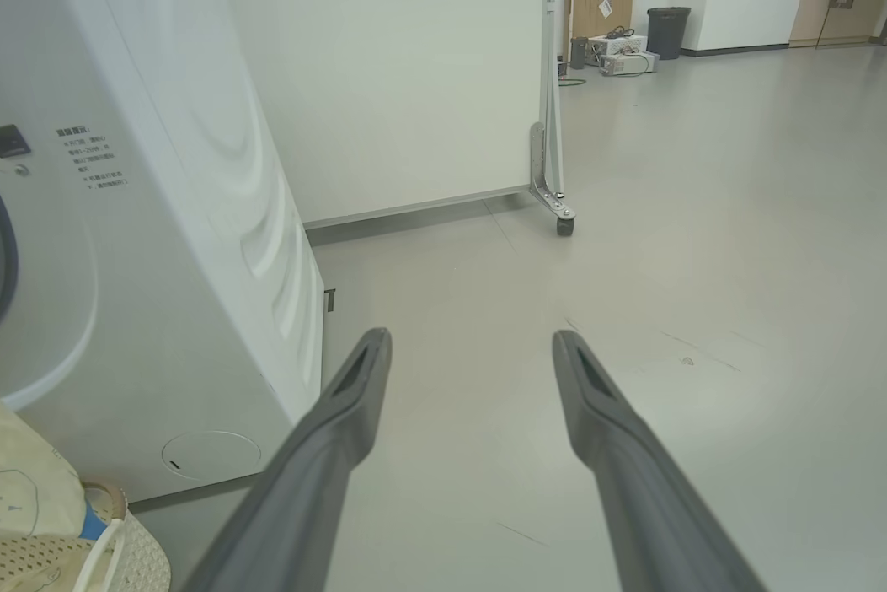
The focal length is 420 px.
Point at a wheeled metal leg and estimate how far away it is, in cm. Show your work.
Location: (540, 191)
Edge pixels: (530, 137), (563, 235)
Size in pixels = √((563 - 530)² + (235 - 137)²) = 103 px
Actual size ≈ 25.5 cm
Depth = focal length · actual size / size in pixels = 420 · 25.5 / 103 = 104.0 cm
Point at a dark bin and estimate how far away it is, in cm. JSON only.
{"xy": [667, 40], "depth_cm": 261.2}
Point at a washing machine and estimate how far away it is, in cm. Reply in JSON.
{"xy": [120, 285], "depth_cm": 33.8}
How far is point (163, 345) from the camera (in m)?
0.382
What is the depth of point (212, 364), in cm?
41.0
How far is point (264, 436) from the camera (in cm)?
49.1
